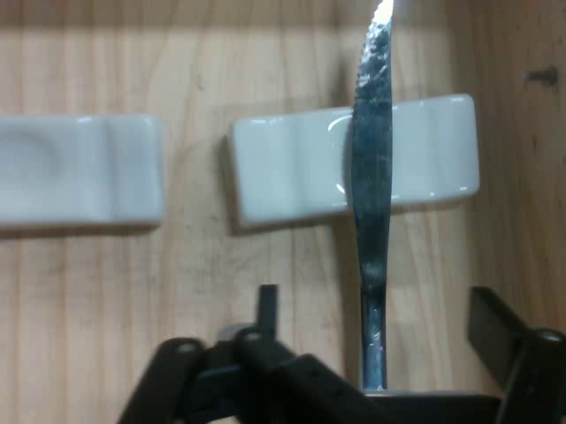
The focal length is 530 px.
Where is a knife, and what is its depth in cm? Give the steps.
Pixel: (372, 127)
Edge pixels: (351, 195), (390, 195)
Apparent size = 390 - 351 = 39 px
True size ≈ 1.7 cm
Depth = focal length · true size / apparent size = 530 · 1.7 / 39 = 23.1 cm
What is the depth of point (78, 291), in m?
0.229
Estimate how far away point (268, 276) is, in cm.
23.9
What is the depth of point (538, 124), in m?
0.248
